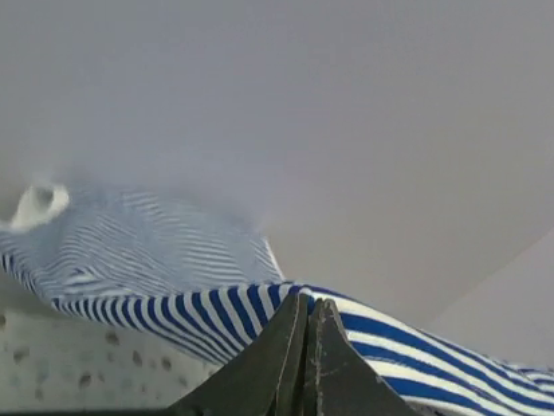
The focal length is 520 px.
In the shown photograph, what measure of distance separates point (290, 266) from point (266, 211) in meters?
0.138

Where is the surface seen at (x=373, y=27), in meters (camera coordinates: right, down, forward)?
(0.094, -0.175, 0.503)

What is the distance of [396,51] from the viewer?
1.741 feet

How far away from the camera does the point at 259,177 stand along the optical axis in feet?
2.038

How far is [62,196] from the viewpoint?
564mm

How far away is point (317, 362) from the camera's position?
9.4 centimetres

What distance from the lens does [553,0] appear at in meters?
0.522

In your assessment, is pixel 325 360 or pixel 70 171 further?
pixel 70 171

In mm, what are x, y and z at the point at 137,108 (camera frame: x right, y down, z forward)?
(-130, -94, 512)

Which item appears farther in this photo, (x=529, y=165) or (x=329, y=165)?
(x=529, y=165)

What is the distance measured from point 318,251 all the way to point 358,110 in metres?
0.257

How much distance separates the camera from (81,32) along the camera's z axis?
1.465ft

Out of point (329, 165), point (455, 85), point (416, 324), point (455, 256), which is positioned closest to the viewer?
point (455, 85)

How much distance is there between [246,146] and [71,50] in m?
0.196

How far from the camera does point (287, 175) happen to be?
2.068ft

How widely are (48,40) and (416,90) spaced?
1.193 feet

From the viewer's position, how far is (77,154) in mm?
536

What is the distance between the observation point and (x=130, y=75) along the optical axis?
0.485 m

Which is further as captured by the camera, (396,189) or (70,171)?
(396,189)

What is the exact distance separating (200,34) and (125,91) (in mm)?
89

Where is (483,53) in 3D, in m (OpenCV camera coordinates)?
(0.228, -0.171, 0.556)

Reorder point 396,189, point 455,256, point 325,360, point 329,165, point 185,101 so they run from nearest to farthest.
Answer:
1. point 325,360
2. point 185,101
3. point 329,165
4. point 396,189
5. point 455,256

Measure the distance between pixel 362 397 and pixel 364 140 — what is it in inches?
22.04
